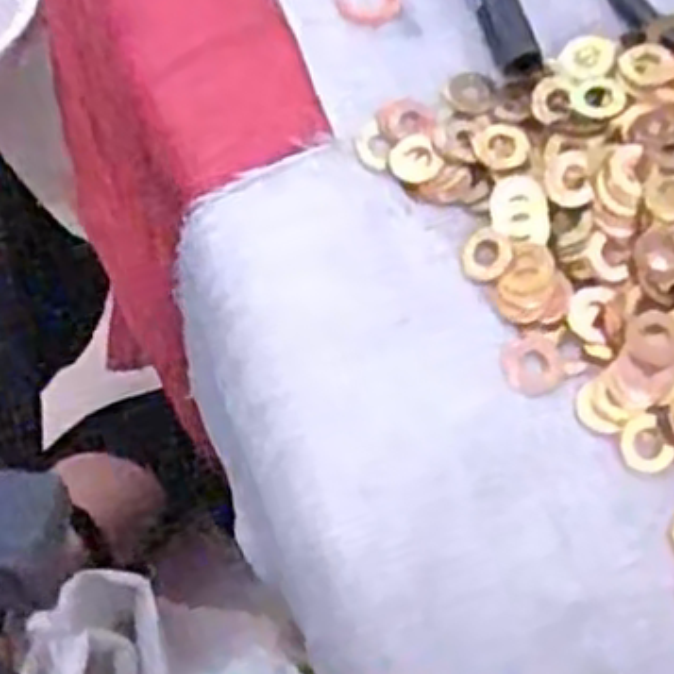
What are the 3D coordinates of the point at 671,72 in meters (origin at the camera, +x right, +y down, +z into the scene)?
(0.101, -0.080, 0.400)

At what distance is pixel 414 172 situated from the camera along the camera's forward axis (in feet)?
1.297

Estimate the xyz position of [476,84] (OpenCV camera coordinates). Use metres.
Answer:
(0.043, -0.078, 0.406)

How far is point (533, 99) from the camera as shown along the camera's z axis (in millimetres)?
404

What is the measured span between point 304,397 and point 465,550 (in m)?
0.060

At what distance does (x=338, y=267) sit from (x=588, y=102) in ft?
0.313

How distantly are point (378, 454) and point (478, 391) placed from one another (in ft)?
0.110

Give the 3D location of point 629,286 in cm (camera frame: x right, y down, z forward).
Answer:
(8.3, -1.5, 37.5)

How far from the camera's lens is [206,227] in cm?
38.3

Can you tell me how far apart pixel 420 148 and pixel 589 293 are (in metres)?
0.068

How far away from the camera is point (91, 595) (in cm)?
43.1

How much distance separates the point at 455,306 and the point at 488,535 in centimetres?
6.6

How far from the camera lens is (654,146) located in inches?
14.91

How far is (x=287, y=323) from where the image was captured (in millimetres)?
362

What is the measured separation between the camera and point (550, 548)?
0.356 m

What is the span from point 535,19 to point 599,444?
13.5 cm

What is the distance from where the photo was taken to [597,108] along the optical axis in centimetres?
39.6

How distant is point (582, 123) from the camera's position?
1.294ft
